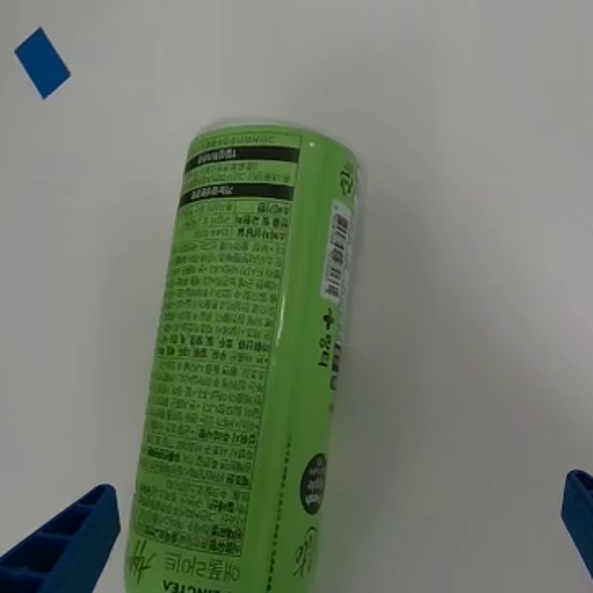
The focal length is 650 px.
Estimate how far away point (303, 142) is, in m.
0.207
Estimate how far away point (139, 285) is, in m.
0.282
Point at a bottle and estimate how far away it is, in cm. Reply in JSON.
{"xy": [255, 392], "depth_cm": 19.4}
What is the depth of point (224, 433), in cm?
19.2
